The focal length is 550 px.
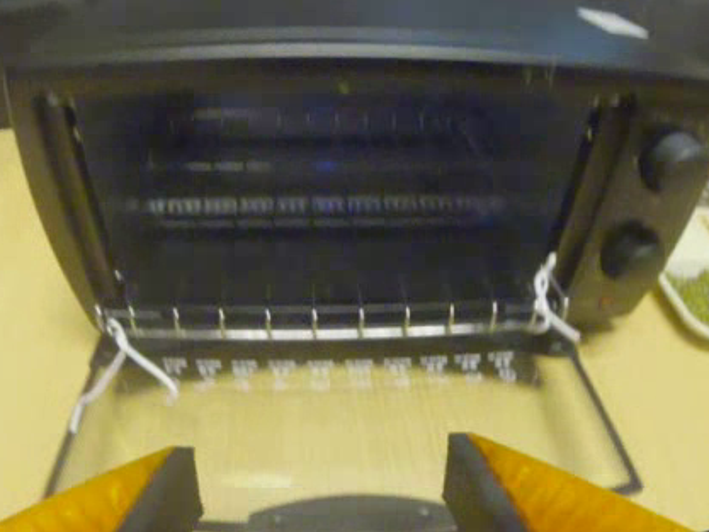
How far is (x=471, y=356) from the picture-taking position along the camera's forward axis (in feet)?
1.06

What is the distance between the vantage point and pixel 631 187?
0.810 feet

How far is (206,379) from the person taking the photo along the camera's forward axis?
29.9 cm

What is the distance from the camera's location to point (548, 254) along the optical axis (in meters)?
0.29

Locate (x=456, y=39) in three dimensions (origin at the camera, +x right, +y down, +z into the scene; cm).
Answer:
(4.4, -10.5, 20.5)

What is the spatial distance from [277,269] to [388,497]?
0.530ft

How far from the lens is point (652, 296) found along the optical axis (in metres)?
0.37

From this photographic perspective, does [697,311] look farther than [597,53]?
Yes

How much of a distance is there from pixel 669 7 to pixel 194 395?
2.175 feet

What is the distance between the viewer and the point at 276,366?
0.31 meters

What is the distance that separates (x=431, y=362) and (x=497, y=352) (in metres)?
0.04

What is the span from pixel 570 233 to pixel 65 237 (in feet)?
0.86

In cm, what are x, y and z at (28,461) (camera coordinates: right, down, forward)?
(-17.3, 12.8, 24.1)

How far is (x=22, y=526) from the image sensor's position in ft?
0.30

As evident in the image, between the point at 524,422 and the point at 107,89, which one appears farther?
the point at 524,422

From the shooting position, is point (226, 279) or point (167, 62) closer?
point (167, 62)

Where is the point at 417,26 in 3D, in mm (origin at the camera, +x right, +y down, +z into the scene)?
(31, -122, 223)

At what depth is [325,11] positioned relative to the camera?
0.792ft

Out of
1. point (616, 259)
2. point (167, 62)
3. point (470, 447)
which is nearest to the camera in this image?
point (470, 447)

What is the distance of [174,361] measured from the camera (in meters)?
0.30

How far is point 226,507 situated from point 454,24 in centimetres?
28.4

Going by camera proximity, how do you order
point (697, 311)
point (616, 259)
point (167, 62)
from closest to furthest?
point (167, 62) < point (616, 259) < point (697, 311)

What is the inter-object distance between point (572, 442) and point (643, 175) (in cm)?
16.5
